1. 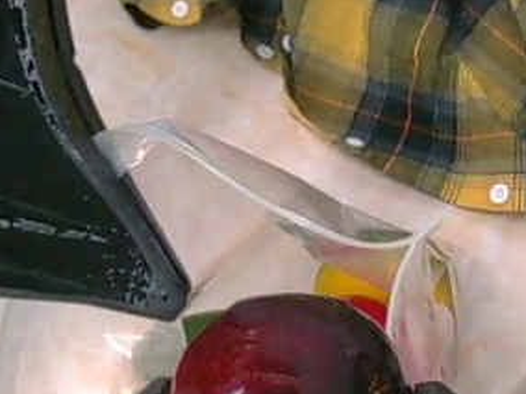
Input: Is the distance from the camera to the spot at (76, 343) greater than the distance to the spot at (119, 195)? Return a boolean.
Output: true
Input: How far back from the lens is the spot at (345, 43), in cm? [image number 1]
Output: 49.7
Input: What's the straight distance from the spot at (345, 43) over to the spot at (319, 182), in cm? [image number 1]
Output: 9.5
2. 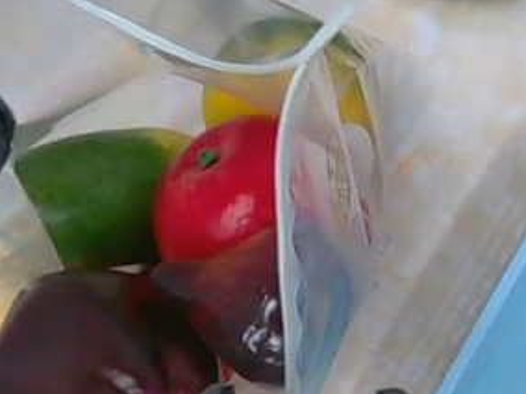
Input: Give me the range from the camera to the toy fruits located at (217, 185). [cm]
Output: 25.0
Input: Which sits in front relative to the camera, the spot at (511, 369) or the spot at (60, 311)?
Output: spot at (60, 311)
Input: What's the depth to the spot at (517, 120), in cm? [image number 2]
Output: 35.9
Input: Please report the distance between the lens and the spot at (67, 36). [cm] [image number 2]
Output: 40.9
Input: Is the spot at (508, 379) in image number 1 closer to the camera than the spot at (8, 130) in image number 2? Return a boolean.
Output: false
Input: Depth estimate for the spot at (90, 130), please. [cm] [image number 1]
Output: 20.8
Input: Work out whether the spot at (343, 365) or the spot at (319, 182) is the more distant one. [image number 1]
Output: spot at (319, 182)
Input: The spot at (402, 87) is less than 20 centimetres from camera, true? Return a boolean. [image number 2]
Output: false
